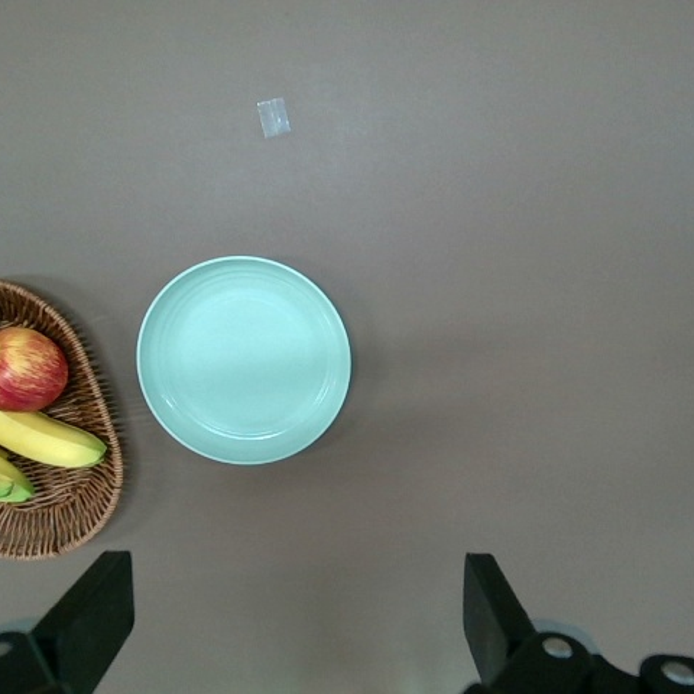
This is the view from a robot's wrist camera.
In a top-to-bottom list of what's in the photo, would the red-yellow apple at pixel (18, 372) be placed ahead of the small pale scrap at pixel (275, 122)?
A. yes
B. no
B
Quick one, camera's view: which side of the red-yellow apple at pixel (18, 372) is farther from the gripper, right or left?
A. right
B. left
B
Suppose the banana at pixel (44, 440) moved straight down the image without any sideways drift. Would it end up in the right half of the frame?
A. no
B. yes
A
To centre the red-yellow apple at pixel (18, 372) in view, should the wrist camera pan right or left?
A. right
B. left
B
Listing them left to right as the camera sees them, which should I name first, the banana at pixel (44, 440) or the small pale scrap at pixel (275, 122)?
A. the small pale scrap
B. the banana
B
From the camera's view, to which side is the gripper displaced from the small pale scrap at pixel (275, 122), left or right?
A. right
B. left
A
